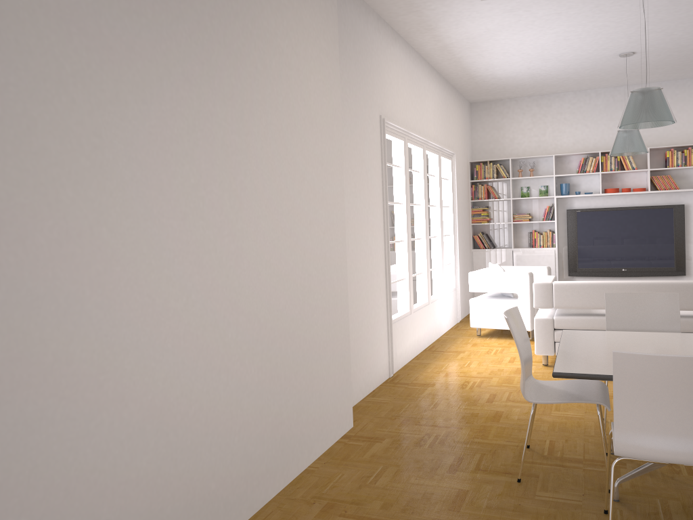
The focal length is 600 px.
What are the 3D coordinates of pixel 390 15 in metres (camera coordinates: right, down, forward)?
(0.43, -2.24, 5.80)

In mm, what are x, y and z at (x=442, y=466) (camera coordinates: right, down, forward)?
(581, 1330, 3639)

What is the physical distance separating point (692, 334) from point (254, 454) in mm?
2757

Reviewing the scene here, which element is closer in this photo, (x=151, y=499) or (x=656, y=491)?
(x=151, y=499)

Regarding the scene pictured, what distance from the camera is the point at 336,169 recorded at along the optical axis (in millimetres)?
4237

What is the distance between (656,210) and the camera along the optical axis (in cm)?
912

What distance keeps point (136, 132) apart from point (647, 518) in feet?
9.71

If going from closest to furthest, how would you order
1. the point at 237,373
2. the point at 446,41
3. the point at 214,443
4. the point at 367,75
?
the point at 214,443, the point at 237,373, the point at 367,75, the point at 446,41

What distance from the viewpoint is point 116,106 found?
227 centimetres

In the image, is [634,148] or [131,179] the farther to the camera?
[634,148]

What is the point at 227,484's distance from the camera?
9.51 feet

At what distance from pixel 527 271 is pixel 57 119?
7069 mm

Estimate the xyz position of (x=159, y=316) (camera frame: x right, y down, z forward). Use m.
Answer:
(-0.77, 0.28, 2.47)

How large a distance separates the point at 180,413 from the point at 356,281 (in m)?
2.63

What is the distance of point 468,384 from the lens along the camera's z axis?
5445mm

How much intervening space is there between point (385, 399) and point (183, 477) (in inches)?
107

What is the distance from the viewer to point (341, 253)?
4297mm

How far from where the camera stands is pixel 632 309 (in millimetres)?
4269

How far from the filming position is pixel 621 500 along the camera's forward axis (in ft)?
10.3

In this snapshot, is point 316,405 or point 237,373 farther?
point 316,405

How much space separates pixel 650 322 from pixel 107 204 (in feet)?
12.0

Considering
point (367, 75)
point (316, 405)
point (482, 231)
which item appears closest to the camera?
point (316, 405)

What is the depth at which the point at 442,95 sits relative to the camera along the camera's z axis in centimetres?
827
